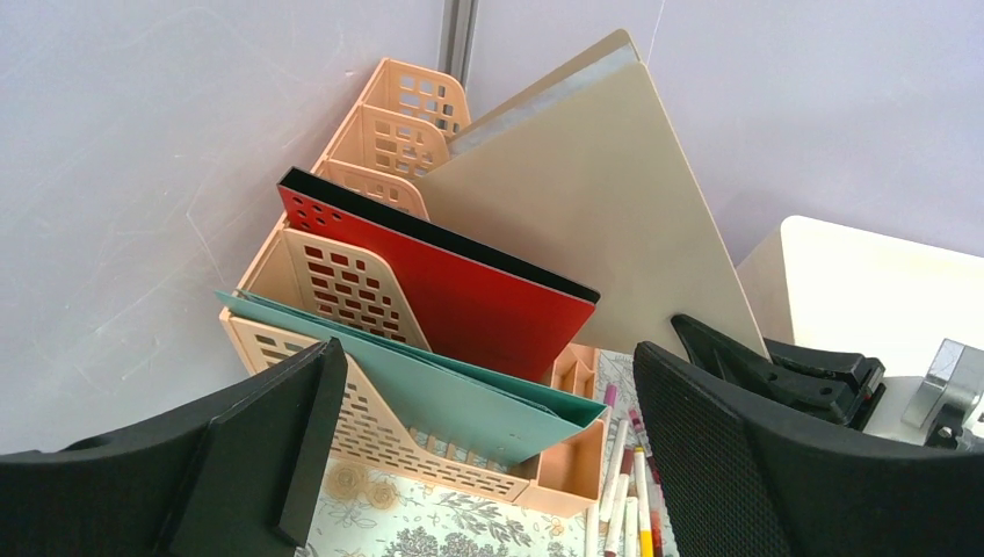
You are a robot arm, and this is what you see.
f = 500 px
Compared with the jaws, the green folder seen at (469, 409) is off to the left.
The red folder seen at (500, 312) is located twenty-four centimetres from the end effector's fingertips.
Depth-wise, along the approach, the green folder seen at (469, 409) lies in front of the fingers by seven centimetres.
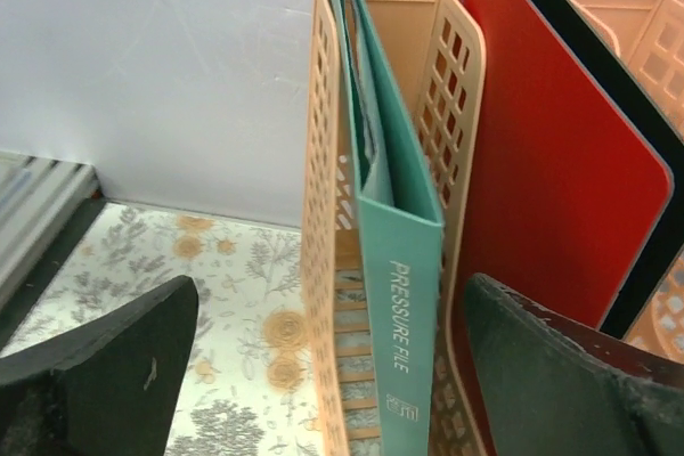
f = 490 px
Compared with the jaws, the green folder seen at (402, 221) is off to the right.
